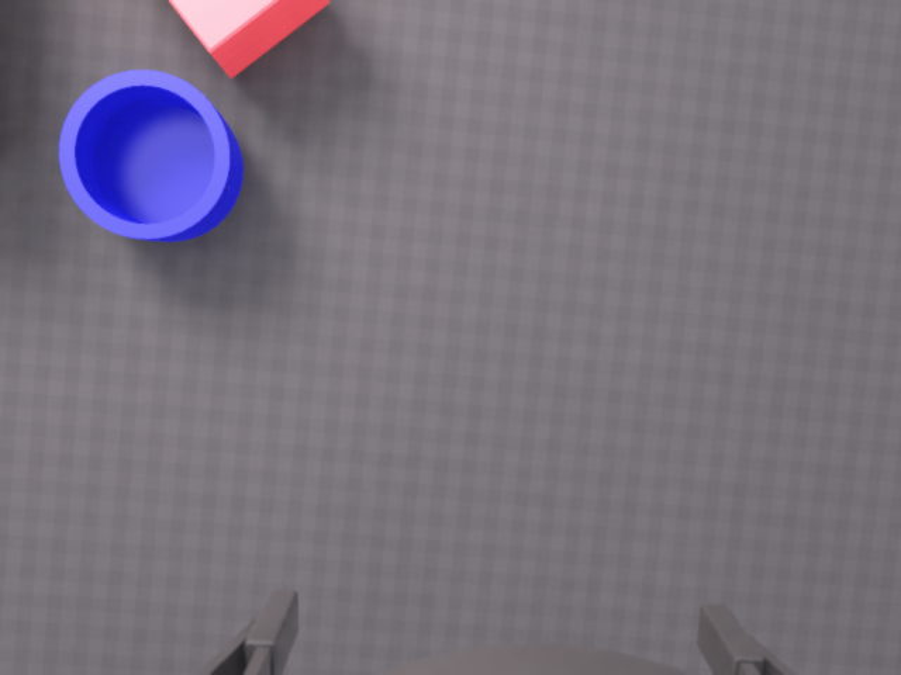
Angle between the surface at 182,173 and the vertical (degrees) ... 90
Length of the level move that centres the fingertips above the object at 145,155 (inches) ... 6.4
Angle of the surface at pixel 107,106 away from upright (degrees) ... 2
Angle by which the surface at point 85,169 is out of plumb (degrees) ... 2
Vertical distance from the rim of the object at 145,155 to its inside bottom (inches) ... 0.8
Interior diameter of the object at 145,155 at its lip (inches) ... 1.8
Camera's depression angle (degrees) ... 86
